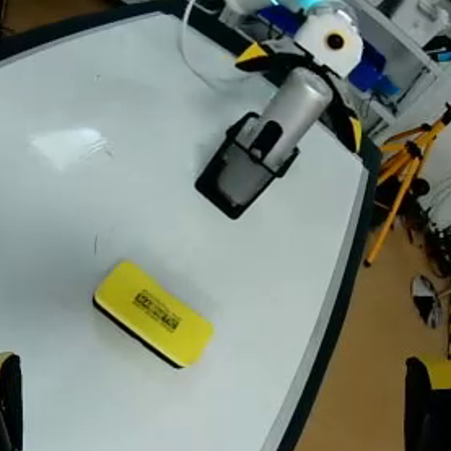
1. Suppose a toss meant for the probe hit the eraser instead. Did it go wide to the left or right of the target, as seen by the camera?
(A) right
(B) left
B
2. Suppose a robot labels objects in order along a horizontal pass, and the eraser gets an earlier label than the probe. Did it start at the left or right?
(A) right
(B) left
B
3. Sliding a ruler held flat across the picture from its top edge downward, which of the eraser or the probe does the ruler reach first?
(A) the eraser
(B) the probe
B
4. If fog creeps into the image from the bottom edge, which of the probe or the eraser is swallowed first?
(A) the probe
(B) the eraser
B
